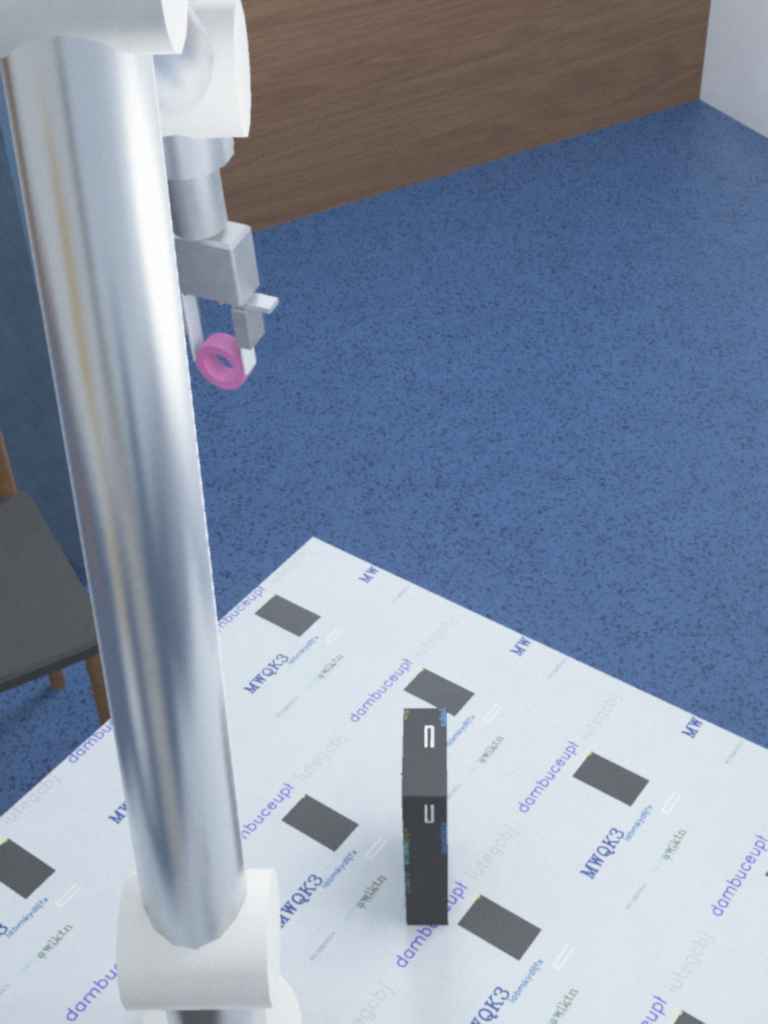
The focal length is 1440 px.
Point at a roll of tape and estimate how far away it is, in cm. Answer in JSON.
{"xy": [215, 367], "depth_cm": 129.3}
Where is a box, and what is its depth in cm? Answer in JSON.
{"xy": [425, 815], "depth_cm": 115.5}
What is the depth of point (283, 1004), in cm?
116.4
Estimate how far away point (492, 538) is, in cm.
291.0
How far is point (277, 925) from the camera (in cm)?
109.9
